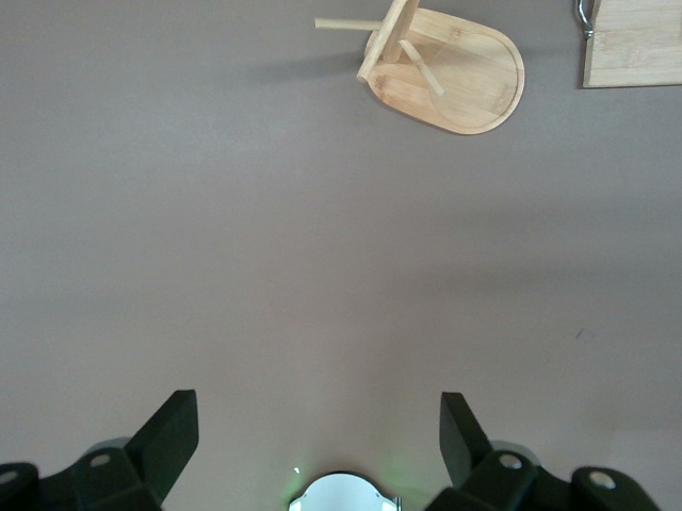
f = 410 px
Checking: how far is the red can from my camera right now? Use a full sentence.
This photo doesn't show any red can.
